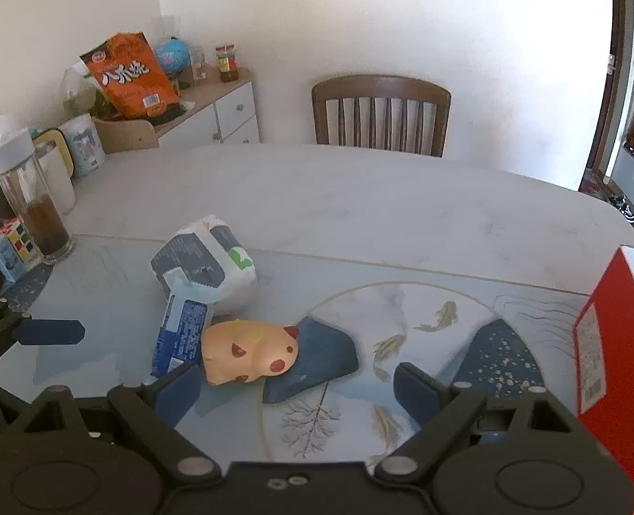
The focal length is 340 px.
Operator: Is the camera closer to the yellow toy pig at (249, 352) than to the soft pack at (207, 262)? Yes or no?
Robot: Yes.
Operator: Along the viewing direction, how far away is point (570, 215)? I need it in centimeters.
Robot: Close to 43.0 centimeters.
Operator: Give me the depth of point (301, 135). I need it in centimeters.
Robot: Close to 121.5 centimeters.
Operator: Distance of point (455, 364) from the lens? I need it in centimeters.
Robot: Roughly 26.1 centimeters.
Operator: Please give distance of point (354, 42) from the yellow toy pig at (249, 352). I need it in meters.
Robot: My estimate is 1.064 meters.
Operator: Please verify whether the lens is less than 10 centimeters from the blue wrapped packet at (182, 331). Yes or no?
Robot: No.
